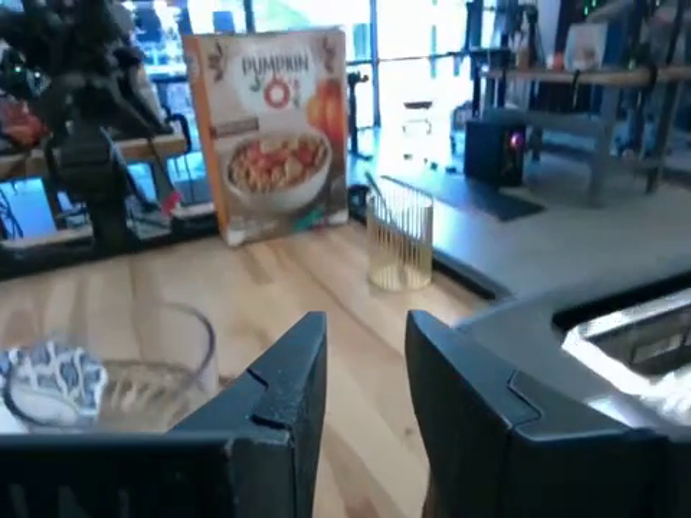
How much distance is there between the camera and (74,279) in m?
0.62

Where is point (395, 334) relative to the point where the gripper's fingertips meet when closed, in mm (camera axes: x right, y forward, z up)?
(41, 359, -56)

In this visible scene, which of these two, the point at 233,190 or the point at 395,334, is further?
the point at 233,190

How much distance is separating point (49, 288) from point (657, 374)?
25.59 inches

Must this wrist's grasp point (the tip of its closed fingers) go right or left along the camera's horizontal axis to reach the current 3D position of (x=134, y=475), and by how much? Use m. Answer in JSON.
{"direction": "left", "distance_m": 0.023}

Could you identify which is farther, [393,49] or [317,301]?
[393,49]

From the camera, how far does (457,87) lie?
14.725 ft

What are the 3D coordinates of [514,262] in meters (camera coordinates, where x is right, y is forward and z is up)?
(0.856, 2.400, -0.018)

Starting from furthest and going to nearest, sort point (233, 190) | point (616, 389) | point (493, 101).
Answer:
point (493, 101), point (233, 190), point (616, 389)

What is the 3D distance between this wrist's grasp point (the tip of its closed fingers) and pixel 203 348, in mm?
130

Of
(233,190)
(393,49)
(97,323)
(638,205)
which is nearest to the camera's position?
(97,323)

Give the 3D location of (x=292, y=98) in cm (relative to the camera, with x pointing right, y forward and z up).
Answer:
(-7.5, 66.1, 22.7)

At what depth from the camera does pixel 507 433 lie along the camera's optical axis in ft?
0.20

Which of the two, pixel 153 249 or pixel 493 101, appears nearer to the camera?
pixel 153 249

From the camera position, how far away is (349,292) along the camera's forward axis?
0.55 metres

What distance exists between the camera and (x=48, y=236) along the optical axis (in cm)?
72.1

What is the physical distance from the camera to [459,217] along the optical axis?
117.48 inches

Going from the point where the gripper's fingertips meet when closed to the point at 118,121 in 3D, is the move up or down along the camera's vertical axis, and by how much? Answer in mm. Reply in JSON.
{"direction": "up", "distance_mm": 169}

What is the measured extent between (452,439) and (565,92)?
3815 millimetres

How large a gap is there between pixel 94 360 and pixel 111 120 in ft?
1.21

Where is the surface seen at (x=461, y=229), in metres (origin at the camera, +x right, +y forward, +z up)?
(0.687, 2.816, 0.176)

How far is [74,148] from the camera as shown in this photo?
23.79 inches

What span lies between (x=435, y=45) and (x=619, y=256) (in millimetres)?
2901

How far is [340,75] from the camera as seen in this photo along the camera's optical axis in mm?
685

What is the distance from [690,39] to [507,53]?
1.12 m

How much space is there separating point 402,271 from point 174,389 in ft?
1.28

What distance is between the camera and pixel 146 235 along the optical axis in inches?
27.52
